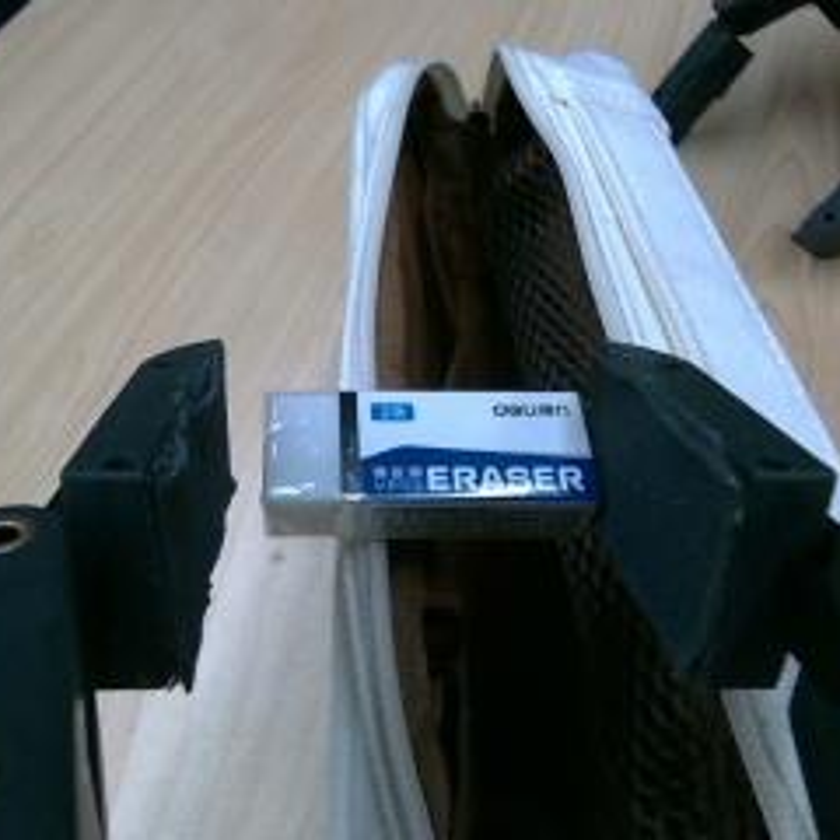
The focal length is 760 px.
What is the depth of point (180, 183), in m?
0.354
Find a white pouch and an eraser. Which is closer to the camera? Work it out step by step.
White pouch: pixel (463, 302), depth: about 18.4 cm
Eraser: pixel (397, 463), depth: about 9.9 cm
Compare the depths: 9.9 < 18.4
Closer: eraser
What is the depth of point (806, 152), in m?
0.280
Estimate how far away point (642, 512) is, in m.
0.092
